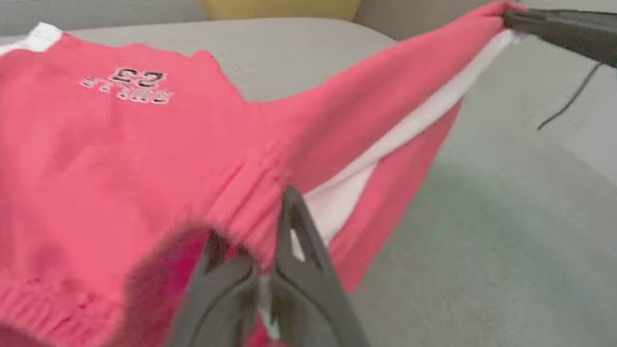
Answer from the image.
The spot at <529, 171> or the spot at <482, 106>, which one's closer? Answer in a sentence.
Answer: That's the spot at <529, 171>.
Please report the distance between the lens and the spot at <530, 26>. Tell me briefly.
Answer: Depth: 31.6 cm.
How far away from the viewer does the spot at <512, 288> sit? Tell me briefly.
Answer: 33.7 cm or so.
How do the spot at <528, 199> and the spot at <534, 73> compare, which is closer to the camera? Tell me briefly.
Answer: the spot at <528, 199>
So how far away from us is the spot at <615, 225> in this picture? Answer in a sentence.
Answer: It's 46.7 cm away.
